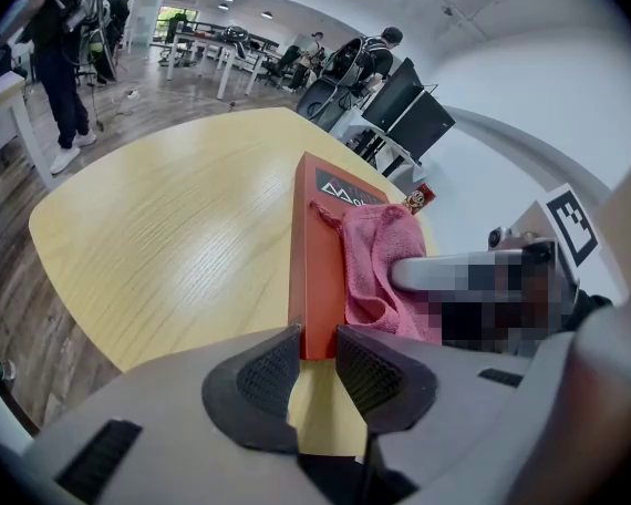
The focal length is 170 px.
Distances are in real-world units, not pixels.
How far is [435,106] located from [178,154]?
1.61m

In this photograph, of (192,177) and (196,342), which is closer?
(196,342)

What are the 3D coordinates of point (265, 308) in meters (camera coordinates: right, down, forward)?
(-0.042, 0.047, 0.134)

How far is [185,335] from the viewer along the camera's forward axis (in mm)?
95

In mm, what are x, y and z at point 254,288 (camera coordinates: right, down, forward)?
(-52, 31, 137)

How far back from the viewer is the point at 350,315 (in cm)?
12.8

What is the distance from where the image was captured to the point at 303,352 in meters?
0.11

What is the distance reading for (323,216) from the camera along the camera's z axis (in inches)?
6.65

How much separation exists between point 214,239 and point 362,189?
210 millimetres

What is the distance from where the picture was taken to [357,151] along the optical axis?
1.46 metres

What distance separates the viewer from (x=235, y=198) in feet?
0.56

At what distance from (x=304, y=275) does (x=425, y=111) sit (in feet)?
5.18

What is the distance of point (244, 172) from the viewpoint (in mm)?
197

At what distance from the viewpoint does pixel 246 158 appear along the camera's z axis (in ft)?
0.69

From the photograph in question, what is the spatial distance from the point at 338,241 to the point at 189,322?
143mm

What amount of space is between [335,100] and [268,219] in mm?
1628

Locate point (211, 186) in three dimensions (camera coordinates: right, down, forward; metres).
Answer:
(-0.117, -0.073, 0.163)

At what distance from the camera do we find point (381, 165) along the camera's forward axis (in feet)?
8.52

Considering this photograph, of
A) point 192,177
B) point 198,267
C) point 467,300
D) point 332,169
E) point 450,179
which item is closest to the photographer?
point 467,300

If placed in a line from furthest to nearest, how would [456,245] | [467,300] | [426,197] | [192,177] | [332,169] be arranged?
[456,245]
[426,197]
[332,169]
[192,177]
[467,300]

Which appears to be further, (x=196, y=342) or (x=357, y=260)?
(x=357, y=260)

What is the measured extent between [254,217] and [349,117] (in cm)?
154.6

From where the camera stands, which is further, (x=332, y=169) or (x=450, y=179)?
(x=450, y=179)
